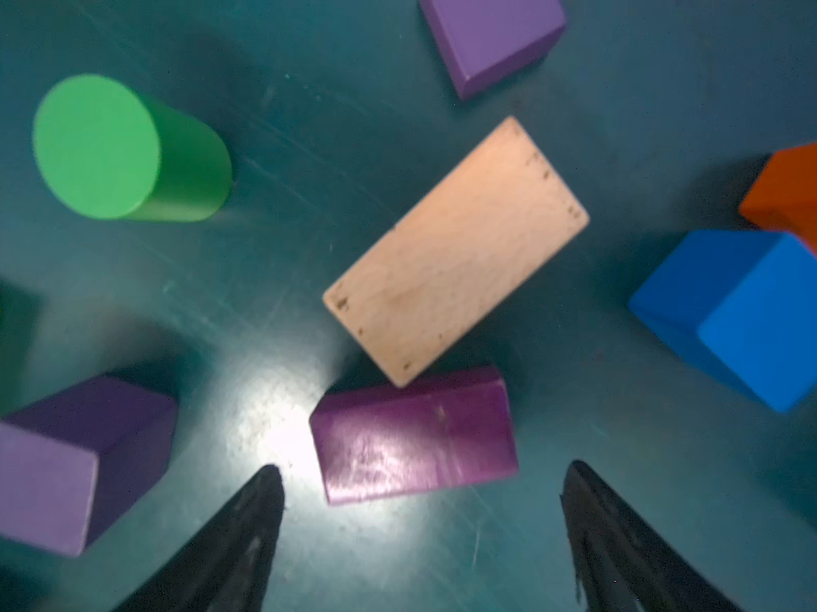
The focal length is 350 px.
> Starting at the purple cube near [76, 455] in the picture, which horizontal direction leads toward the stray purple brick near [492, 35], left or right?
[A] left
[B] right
B
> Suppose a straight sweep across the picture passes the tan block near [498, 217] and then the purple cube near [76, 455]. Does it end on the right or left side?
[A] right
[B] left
B
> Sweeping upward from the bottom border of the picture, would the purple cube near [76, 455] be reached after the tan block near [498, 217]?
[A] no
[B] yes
A
